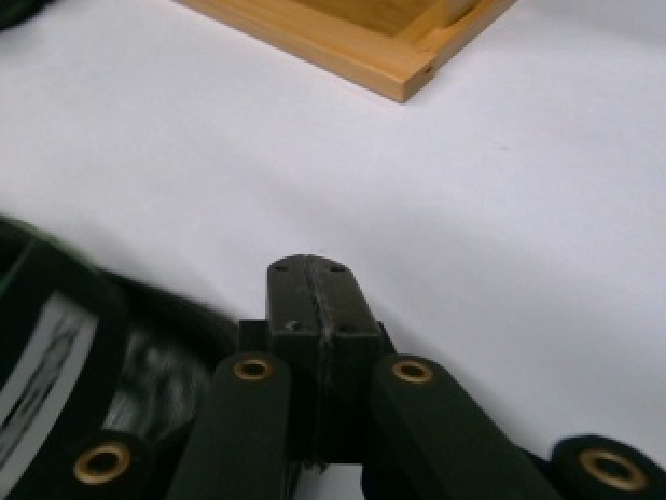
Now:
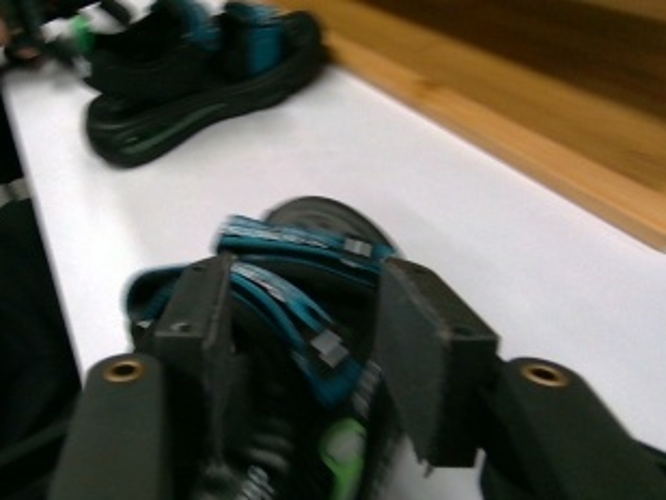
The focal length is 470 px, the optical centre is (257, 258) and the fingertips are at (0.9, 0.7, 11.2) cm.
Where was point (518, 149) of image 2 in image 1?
[263, 19]
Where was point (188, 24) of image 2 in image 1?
out of view
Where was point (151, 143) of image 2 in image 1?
out of view
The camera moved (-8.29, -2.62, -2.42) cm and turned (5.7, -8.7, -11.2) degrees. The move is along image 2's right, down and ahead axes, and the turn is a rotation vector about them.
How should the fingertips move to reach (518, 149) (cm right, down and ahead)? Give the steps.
Same point in image 1: (263, 19)
Lens distortion: small
Corrected for the turn = (263, 19) rotated by (-5.7, 8.7, 11.2) degrees = (374, 83)
Shift in x = 374 − 518 = -144 px
Pixels from centre = 374 − 257 = 117 px
Depth = (focal length × move right − pixels from centre × move ahead) ÷ shift = (470 × (-8.29) − 117 × (-2.42)) ÷ (-144) = (-3896.3 − (-283.14)) ÷ (-144) = -3613.16 ÷ (-144) = 25.1 cm
Right of the camera = (x − centre x) × depth ÷ focal length = (518 − 257) × 25.1 ÷ 470 = 13.9 cm
Down from the camera = (y − centre y) × depth ÷ focal length = (149 − 258) × 25.1 ÷ 470 = -5.8 cm
From the fingertips = (right, down, depth) − fingertips = (13.9, -5.8, 25.1) − (0.9, 0.7, 11.2) = (13.0, -6.5, 13.9) cm
Between the fingers? no
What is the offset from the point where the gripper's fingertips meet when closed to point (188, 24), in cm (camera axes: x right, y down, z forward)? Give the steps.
Same point in image 1: out of view, so can't triangulate
Depth by eye ≈ 29.0 cm
Right of the camera = (x − centre x) × depth ÷ focal length = (188 − 257) × 29.0 ÷ 470 = -4.3 cm
Down from the camera = (y − centre y) × depth ÷ focal length = (24 − 258) × 29.0 ÷ 470 = -14.4 cm
From the fingertips = (right, down, depth) − fingertips = (-4.3, -14.4, 29.0) − (0.9, 0.7, 11.2) = (-5.2, -15.1, 17.8) cm
Between the fingers? no
